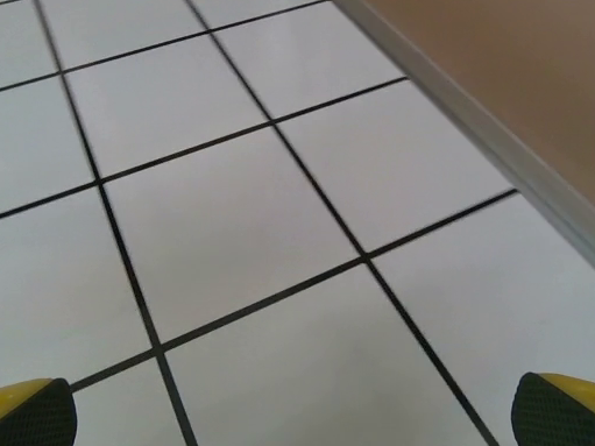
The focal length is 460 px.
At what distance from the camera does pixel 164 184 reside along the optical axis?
0.238 metres

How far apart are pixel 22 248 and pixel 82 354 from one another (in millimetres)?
65

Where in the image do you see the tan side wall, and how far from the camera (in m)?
(517, 41), 0.278 m

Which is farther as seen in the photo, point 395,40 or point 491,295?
point 395,40

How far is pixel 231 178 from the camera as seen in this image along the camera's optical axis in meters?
0.242

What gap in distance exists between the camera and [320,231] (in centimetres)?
22.4

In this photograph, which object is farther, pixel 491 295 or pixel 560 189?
pixel 560 189

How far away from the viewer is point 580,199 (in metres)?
0.241

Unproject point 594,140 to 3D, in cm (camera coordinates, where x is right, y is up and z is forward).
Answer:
(16.1, 4.5, 25.3)

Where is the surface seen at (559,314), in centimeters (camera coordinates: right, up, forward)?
(11.5, -4.0, 20.3)

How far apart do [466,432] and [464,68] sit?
22.2 centimetres

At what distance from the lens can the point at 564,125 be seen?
0.262m

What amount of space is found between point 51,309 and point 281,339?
0.331ft

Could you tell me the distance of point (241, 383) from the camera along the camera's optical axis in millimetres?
181

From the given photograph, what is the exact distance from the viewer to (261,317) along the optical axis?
0.197 metres

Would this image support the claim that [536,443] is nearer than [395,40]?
Yes

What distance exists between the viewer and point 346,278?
0.688ft
